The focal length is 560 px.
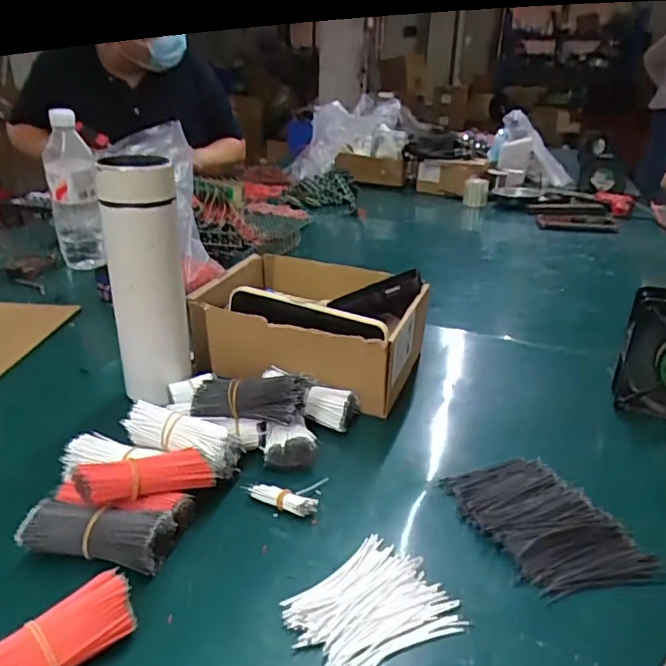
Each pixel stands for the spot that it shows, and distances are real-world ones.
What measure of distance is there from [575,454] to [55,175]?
72.6 cm

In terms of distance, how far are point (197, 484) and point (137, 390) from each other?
161mm

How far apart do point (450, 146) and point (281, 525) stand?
54.30 inches

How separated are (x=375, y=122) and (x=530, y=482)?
58.34 inches

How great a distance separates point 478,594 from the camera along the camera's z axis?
14.08 inches

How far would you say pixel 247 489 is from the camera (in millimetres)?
426

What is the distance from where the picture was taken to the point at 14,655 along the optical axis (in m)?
0.280

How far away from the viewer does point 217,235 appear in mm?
846

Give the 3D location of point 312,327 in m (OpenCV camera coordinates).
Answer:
(-0.018, -0.005, 0.503)

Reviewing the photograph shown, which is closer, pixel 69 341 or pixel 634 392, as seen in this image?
pixel 634 392

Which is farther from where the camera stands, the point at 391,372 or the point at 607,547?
the point at 391,372

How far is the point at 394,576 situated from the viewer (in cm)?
36.3

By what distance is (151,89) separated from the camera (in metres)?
1.178

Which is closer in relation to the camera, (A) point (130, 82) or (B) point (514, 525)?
(B) point (514, 525)

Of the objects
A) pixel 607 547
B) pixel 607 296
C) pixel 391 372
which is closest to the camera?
pixel 607 547

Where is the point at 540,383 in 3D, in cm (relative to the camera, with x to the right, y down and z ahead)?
(22.2, 5.4, 59.8)

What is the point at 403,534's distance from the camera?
1.295 feet

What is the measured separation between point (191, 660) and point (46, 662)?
0.074 metres

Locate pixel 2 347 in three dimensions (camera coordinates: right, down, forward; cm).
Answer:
(-35.4, 1.5, 59.7)

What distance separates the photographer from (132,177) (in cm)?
42.2

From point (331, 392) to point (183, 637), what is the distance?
24.0cm

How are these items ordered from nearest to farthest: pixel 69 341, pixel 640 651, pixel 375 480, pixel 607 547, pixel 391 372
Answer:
1. pixel 640 651
2. pixel 607 547
3. pixel 375 480
4. pixel 391 372
5. pixel 69 341

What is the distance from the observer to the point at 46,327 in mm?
636
